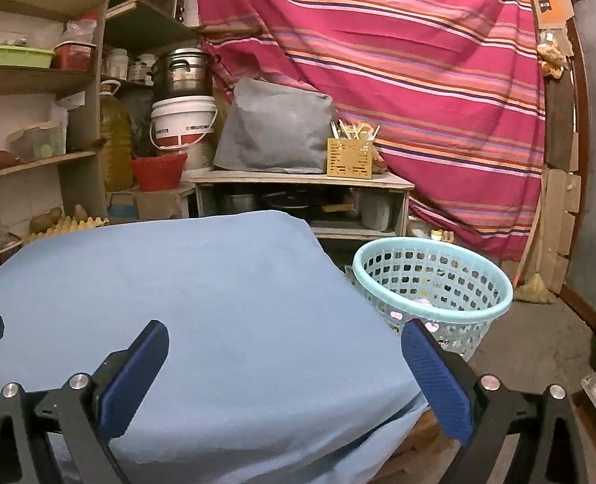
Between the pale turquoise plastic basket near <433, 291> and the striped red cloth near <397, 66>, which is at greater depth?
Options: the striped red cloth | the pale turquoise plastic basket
the striped red cloth
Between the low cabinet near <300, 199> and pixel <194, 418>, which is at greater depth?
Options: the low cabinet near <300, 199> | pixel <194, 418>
the low cabinet near <300, 199>
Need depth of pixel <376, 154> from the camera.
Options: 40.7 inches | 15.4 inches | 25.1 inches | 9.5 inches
40.7 inches
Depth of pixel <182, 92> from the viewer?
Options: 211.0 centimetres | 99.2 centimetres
99.2 centimetres
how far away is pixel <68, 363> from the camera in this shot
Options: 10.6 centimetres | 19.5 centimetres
19.5 centimetres
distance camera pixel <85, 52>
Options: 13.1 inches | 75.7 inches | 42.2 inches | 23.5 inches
23.5 inches
